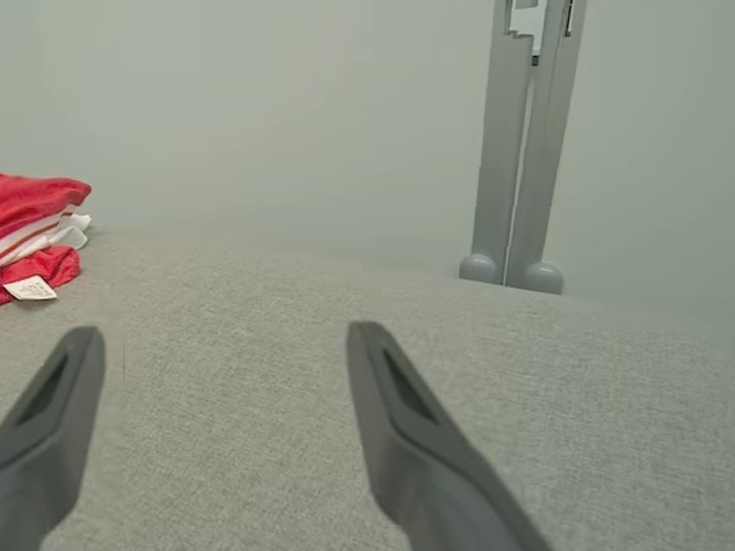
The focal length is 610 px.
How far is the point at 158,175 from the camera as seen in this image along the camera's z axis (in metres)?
0.85

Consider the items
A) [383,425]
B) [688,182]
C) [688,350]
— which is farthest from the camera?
[688,182]

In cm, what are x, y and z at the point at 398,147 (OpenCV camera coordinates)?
(3.2, -14.1, 71.3)

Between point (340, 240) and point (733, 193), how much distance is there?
1.255 feet

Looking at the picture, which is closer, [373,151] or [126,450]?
[126,450]

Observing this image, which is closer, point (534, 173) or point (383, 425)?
point (383, 425)

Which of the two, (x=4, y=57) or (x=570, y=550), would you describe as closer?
(x=570, y=550)

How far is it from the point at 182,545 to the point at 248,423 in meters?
0.07

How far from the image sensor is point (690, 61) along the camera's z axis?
1.952 feet

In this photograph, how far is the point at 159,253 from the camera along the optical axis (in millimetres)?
462

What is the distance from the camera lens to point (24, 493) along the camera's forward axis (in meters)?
0.07

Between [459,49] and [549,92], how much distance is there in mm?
93

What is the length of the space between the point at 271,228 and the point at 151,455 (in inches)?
22.65

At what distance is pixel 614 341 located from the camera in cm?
36.4

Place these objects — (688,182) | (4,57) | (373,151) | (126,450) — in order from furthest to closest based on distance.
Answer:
(4,57) > (373,151) > (688,182) > (126,450)

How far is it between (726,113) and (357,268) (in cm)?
36.4

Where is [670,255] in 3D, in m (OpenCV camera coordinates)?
(0.280, -0.018, 0.671)

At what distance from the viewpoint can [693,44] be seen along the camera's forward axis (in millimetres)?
589

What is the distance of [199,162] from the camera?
2.663 feet

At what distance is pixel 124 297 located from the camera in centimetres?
38.8

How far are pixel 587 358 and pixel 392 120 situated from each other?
42.2cm

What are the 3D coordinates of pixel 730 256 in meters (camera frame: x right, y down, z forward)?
(0.321, -0.016, 0.654)

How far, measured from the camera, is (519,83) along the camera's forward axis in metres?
0.65
